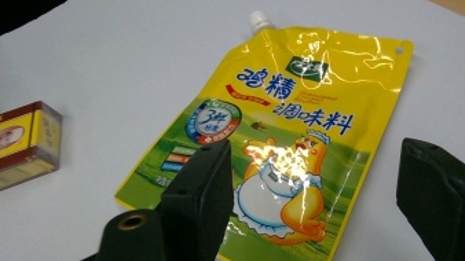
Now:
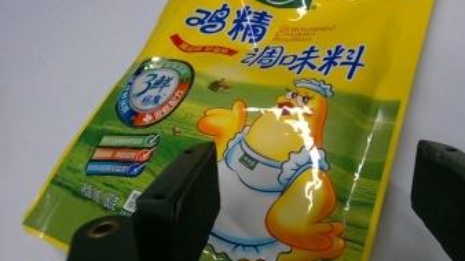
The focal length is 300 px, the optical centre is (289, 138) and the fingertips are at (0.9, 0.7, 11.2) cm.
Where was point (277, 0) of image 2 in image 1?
[300, 72]
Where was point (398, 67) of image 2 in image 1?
[372, 132]
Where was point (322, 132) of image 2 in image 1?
[320, 165]
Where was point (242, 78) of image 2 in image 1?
[273, 123]
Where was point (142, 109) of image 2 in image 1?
[205, 133]
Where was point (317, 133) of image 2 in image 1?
[317, 165]
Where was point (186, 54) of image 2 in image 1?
[235, 99]
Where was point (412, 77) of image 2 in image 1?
[379, 139]
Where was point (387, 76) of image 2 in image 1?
[364, 136]
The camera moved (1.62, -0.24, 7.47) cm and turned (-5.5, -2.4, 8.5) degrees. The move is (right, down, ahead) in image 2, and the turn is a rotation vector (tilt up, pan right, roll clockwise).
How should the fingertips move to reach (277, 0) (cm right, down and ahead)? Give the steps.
Same point in image 1: (300, 72)
Lens distortion: small
Without the rotation = (300, 72) rotated by (5.5, 2.4, -8.5) degrees = (301, 39)
Shift in y = 39 - 0 = 39 px
Pixels from centre = 39 - 138 = -99 px
Depth = (focal length × move down - pixels from centre × move ahead) / shift = (300 × (-0.24) - (-99) × 7.47) / 39 = (-72 - (-739.53)) / 39 = 667.53 / 39 = 17.1 cm
Right of the camera = (x - centre x) × depth / focal length = (277 - 289) × 17.1 / 300 = -0.7 cm
Down from the camera = (y - centre y) × depth / focal length = (0 - 138) × 17.1 / 300 = -7.9 cm
Offset = (right, down, depth) - fingertips = (-0.7, -7.9, 17.1) - (0.9, 0.7, 11.2) = (-1.6, -8.6, 5.9) cm
If I closed now, would that point be between the fingertips? no
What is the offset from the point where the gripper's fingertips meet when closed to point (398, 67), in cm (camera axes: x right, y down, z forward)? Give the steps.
Same point in image 1: (372, 132)
Lens distortion: small
Without the rotation = (372, 132) rotated by (5.5, 2.4, -8.5) degrees = (382, 89)
Shift in y = 89 - 67 = 22 px
Pixels from centre = 89 - 138 = -49 px
Depth = (focal length × move down - pixels from centre × move ahead) / shift = (300 × (-0.24) - (-49) × 7.47) / 22 = (-72 - (-366.03)) / 22 = 294.03 / 22 = 13.4 cm
Right of the camera = (x - centre x) × depth / focal length = (398 - 289) × 13.4 / 300 = 4.9 cm
Down from the camera = (y - centre y) × depth / focal length = (67 - 138) × 13.4 / 300 = -3.2 cm
Offset = (right, down, depth) - fingertips = (4.9, -3.2, 13.4) - (0.9, 0.7, 11.2) = (4.0, -3.9, 2.2) cm
If I closed now, would that point be between the fingertips? no
